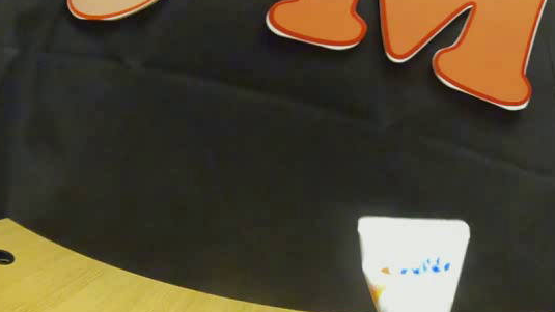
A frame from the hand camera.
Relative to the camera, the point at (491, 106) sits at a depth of 15 inches.
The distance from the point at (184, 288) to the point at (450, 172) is 18 inches.
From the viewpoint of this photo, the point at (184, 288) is 19 inches away.
